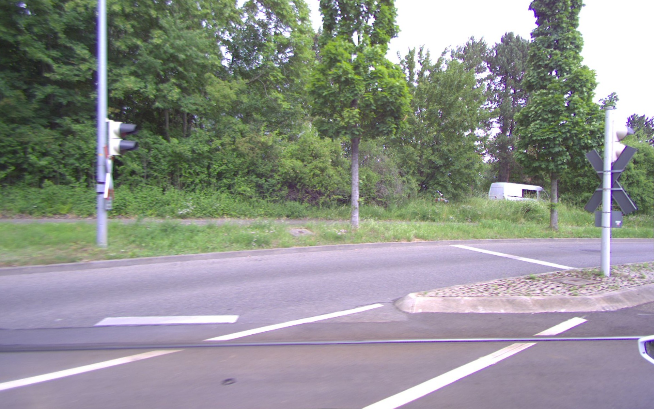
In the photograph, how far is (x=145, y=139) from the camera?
13.3 m

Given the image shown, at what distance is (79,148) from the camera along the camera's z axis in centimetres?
1241

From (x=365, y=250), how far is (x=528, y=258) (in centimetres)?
426

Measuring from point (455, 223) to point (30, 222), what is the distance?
13566 millimetres

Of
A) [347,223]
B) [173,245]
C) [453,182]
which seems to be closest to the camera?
[173,245]

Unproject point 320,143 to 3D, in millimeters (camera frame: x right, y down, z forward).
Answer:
(-456, -3111, 17181)

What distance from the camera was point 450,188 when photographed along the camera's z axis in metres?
20.1

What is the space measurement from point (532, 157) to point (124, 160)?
17.0 m

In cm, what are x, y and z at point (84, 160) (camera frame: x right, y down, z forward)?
(-898, -163, 1231)

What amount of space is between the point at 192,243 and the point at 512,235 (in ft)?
38.1

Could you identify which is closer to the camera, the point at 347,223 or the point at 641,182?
the point at 347,223

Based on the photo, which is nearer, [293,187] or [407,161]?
[293,187]

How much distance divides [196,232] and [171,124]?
7.91m

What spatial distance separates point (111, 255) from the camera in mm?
7027

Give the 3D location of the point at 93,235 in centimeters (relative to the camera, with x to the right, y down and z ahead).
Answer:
(-562, 64, 798)

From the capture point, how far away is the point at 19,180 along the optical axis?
12.1 meters

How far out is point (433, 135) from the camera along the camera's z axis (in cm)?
2227

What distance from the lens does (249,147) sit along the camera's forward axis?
1432cm

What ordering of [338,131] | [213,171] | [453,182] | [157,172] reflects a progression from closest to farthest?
[338,131] < [157,172] < [213,171] < [453,182]

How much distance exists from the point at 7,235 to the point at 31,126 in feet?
22.4

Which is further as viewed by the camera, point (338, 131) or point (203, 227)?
point (338, 131)

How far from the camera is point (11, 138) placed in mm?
11543

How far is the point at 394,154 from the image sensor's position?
20.0 meters
